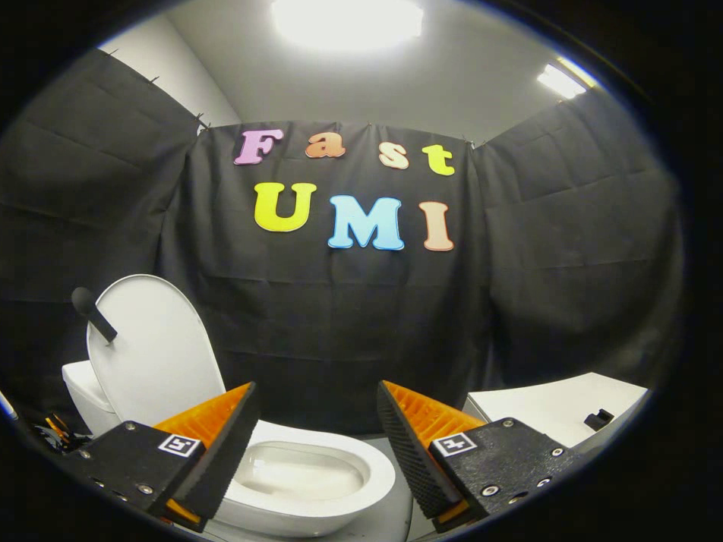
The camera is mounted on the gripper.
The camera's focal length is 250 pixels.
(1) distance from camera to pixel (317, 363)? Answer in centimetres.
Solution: 106.9 centimetres
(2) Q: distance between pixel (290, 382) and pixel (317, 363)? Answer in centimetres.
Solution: 17.3 centimetres
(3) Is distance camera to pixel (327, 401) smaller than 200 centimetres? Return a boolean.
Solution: true
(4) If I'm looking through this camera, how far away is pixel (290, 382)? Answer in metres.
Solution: 1.035 metres
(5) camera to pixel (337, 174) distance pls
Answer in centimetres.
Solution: 124.9 centimetres
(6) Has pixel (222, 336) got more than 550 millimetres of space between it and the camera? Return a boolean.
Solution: true
